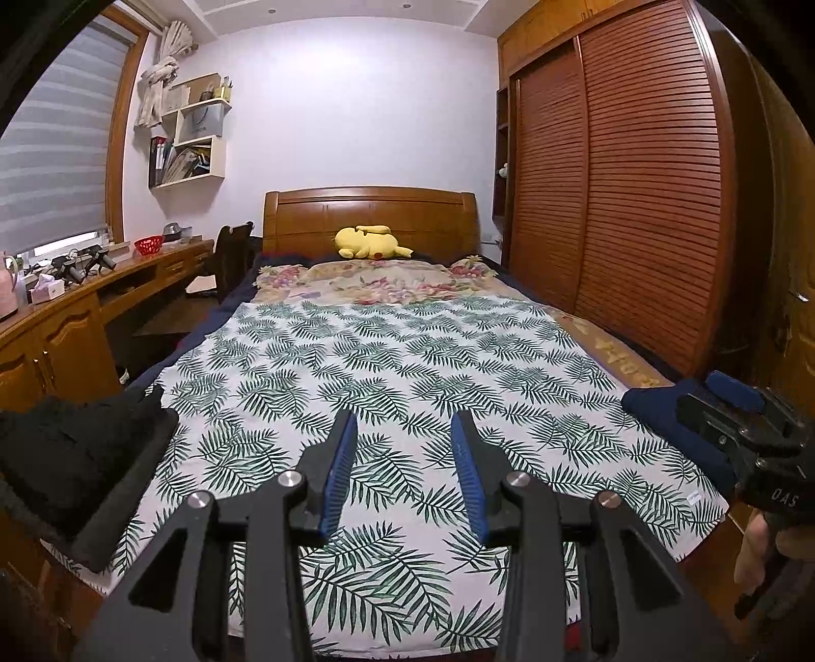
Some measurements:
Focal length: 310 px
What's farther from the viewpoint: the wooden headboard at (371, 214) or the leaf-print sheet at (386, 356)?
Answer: The wooden headboard
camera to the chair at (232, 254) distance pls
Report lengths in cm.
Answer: 135.0 centimeters
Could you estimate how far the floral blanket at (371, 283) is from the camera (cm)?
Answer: 159.8 centimeters
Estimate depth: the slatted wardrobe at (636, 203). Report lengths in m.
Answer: 0.797 meters
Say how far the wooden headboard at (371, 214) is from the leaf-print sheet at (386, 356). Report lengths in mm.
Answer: 1423 millimeters
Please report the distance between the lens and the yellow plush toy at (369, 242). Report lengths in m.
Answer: 1.806 meters
